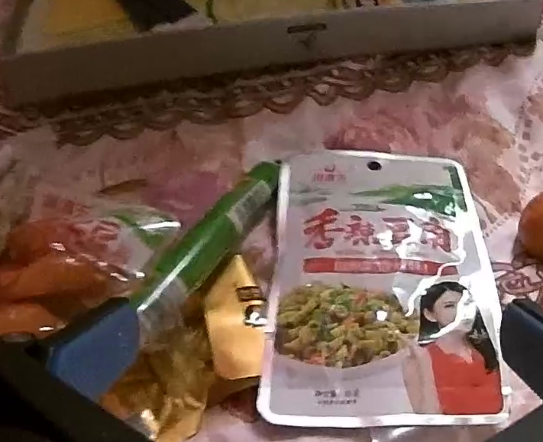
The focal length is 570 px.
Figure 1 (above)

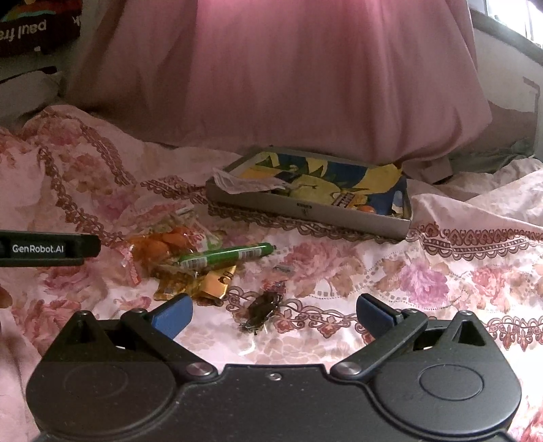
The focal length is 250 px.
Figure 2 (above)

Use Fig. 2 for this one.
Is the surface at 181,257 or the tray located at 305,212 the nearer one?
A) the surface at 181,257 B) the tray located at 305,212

A)

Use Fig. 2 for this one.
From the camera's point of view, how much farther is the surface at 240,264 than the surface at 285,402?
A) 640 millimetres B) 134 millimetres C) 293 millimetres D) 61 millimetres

C)

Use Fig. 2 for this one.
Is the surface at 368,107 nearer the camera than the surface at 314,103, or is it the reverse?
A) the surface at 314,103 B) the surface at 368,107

B)

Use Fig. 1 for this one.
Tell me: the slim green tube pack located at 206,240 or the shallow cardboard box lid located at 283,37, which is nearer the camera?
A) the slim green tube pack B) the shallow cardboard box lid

A)

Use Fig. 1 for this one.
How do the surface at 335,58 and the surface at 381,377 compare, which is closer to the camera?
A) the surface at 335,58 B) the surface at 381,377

B)

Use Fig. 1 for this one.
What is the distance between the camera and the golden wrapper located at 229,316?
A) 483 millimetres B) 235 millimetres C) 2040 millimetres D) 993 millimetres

B)

